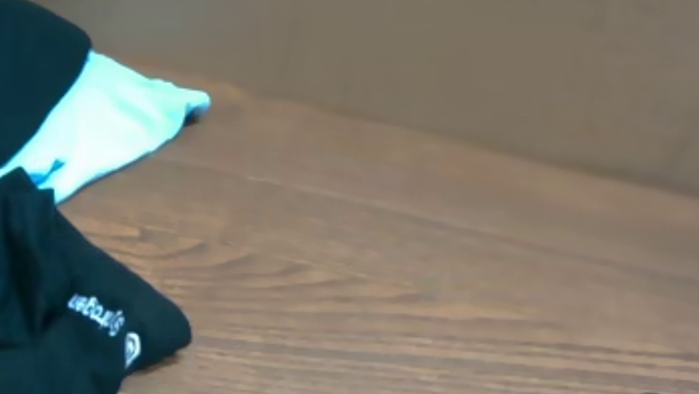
> Is it the spot at <422, 236> or the spot at <25, 360> that's farther from the camera?
The spot at <422, 236>.
> Is it the spot at <234, 73> or the spot at <577, 346> that's farther from the camera?
The spot at <234, 73>.
> Is it the spot at <623, 230> or the spot at <278, 318> that's farther from the camera?
The spot at <623, 230>.
> How far apart are the spot at <655, 9> and the spot at <577, 346> in real space, point to point? Round it.
33 cm.
> Quick one: depth of the spot at <655, 9>? Round it.
57 cm.
> How much distance lies between the spot at <422, 236> and the spot at <278, 318>, point to point? Round it.
15 cm.
> How much distance lies between the spot at <623, 230> and the spot at <234, 73>, point to point? Round it.
37 cm.
